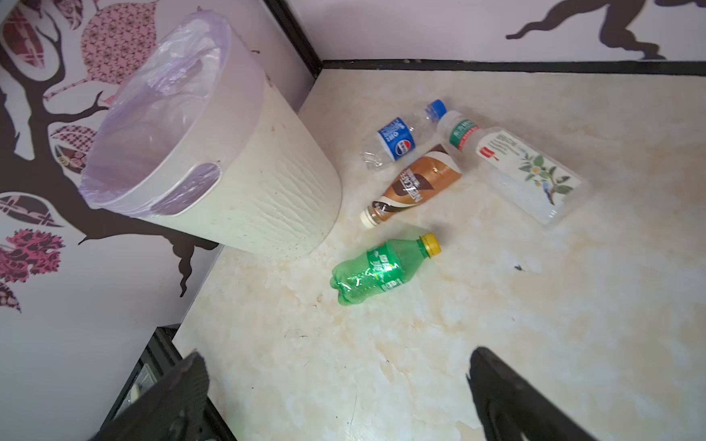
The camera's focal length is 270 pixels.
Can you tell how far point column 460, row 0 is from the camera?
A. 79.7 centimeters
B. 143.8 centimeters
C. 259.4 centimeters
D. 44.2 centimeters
D
